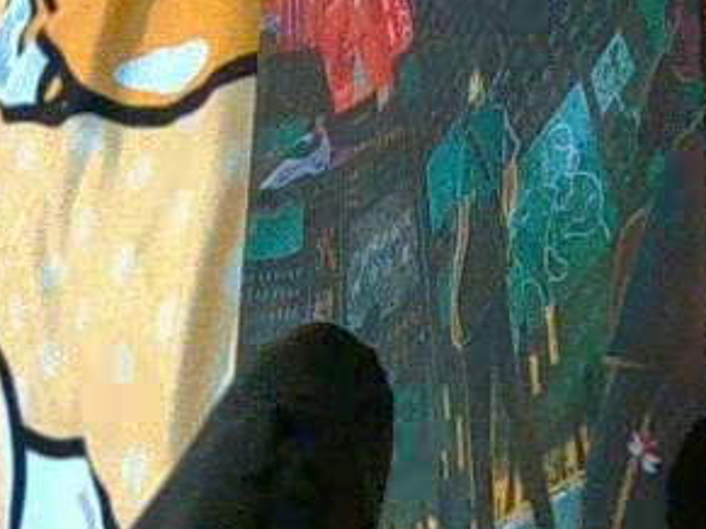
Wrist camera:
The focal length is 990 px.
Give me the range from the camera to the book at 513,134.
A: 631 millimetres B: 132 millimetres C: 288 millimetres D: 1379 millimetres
B
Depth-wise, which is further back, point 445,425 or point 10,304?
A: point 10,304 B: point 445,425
A
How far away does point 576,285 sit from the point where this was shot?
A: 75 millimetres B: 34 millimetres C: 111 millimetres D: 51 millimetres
C
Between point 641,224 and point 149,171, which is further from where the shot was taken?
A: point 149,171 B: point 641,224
A
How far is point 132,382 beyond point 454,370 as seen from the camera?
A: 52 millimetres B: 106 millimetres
B
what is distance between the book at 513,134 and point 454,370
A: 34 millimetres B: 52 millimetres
A
